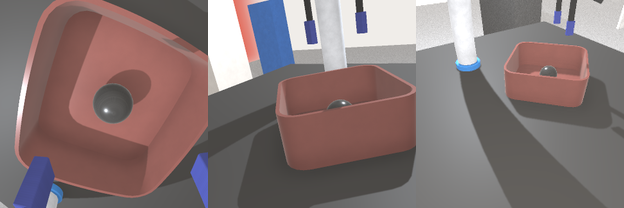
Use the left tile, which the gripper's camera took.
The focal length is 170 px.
Please tell me the depth of the ball located at (x=112, y=103) as seen from the camera.
20.5 centimetres

how far away is the point at (x=164, y=175) from the camera in this shot
21.9 centimetres

In this picture, how far from the camera is the bin located at (x=97, y=61)?
23.5 centimetres

Estimate the distance from the camera to the point at (x=190, y=199).
40.9 centimetres

